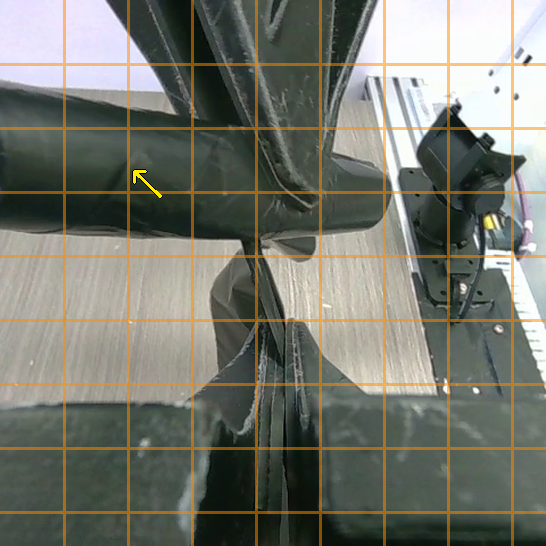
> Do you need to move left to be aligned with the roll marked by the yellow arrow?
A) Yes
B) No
A
